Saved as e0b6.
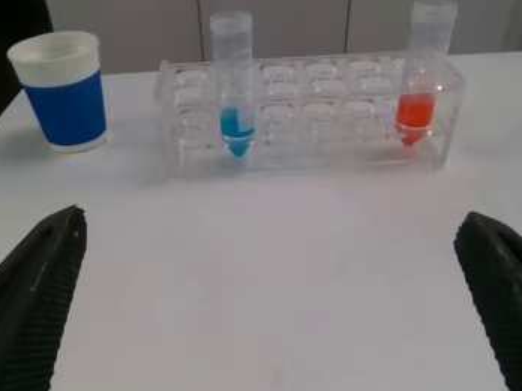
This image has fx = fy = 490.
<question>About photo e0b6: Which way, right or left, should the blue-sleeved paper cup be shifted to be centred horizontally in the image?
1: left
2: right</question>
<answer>2</answer>
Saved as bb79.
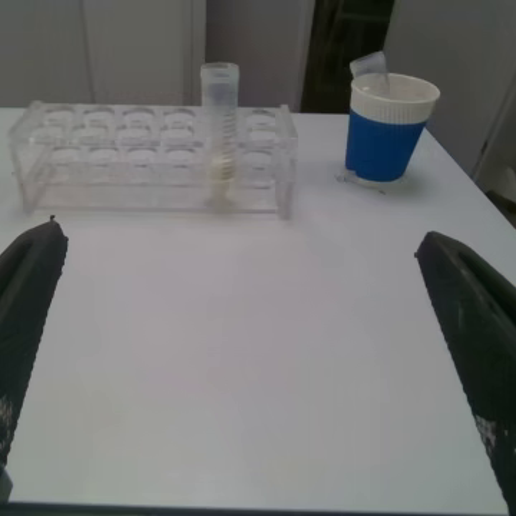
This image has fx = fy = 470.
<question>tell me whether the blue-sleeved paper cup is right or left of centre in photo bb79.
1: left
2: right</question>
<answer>2</answer>
